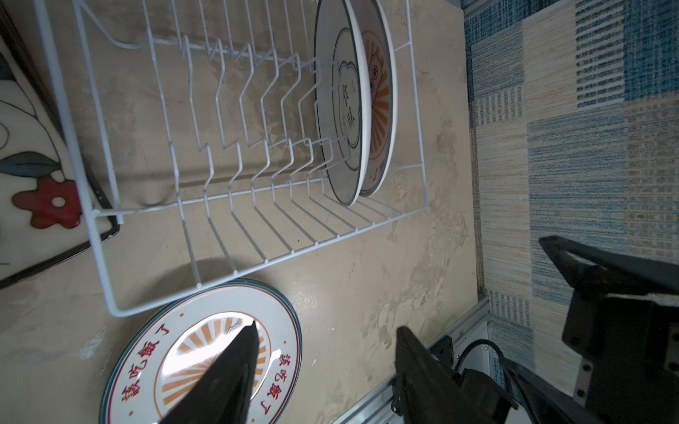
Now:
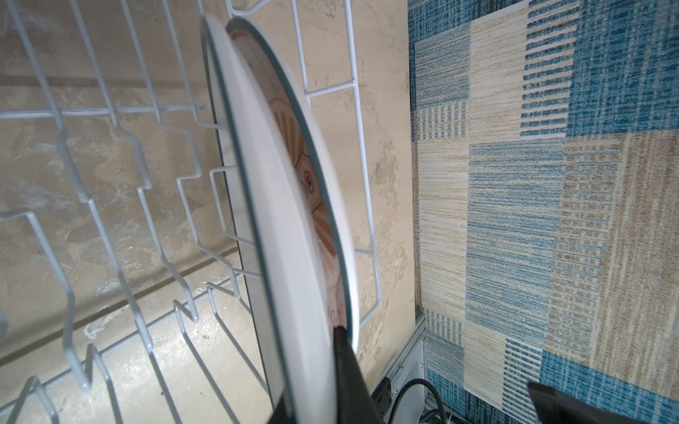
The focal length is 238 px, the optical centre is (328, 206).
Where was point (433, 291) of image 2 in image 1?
[496, 270]
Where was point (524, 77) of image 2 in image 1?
[577, 56]
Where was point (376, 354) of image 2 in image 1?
[438, 306]
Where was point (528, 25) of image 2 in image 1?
[577, 14]
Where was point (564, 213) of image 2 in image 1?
[631, 172]
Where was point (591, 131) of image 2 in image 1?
[650, 92]
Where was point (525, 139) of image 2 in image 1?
[583, 109]
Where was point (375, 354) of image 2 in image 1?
[436, 305]
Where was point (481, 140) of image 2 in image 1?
[539, 117]
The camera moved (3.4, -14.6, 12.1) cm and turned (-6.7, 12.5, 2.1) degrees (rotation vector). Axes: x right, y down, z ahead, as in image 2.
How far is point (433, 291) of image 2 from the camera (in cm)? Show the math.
In image 1: (496, 270)
Lens distortion: small
Corrected for the turn = (496, 270) rotated by (6.7, -12.5, -2.1) degrees = (426, 231)
Disparity in y = 231 - 291 = -60 px
Pixels from centre = 231 - 206 = 25 px
Depth = (focal length · move down - pixels from centre · move ahead) / disparity = (238 · (-14.6) - 25 · 12.1) / (-60) = (-3474.8 - 302.5) / (-60) = -3777.3 / (-60) = 63.0 cm
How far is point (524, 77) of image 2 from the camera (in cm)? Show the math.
In image 1: (577, 56)
Lens distortion: small, but non-square pixels can throw off triangulation
Depth by eye ≈ 41.3 cm
